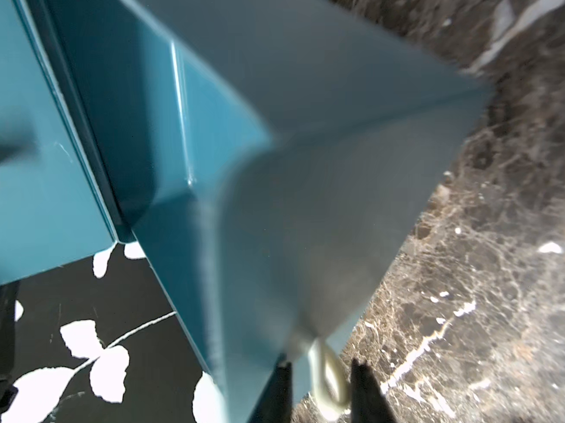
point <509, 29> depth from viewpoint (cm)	10.3
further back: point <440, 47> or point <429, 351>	point <429, 351>
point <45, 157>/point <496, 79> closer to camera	point <496, 79>
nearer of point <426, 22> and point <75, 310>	point <426, 22>
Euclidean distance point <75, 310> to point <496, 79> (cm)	74.2
